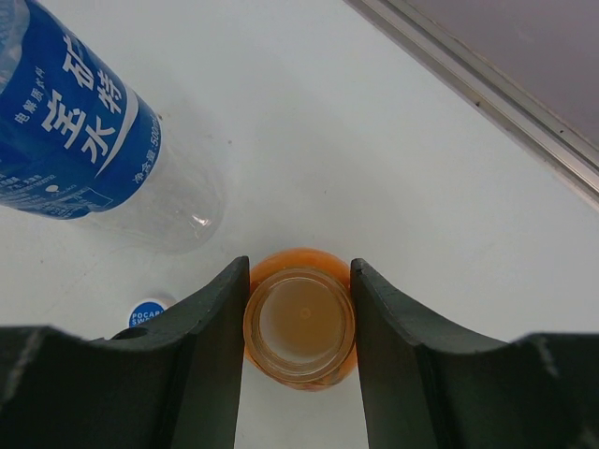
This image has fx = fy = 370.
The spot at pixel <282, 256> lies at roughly 14.8 centimeters from the camera.
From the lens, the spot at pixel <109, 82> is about 12.7 centimeters away.
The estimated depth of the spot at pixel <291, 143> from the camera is 26.3 centimeters.
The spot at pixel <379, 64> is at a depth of 27.4 centimeters.
